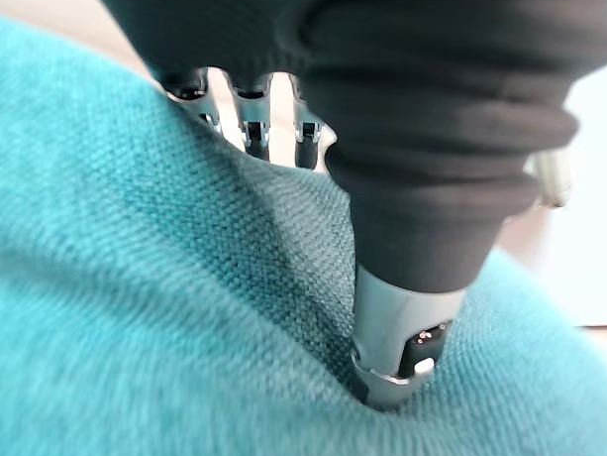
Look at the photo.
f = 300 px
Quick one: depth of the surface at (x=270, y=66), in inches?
3.0 inches

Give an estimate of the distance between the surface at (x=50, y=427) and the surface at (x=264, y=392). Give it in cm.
5.0 centimeters

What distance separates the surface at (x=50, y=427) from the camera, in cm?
6.6 centimeters

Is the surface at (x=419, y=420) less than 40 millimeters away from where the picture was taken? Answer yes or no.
no

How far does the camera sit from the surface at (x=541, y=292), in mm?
124 millimeters

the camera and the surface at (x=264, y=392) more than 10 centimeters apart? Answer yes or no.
no

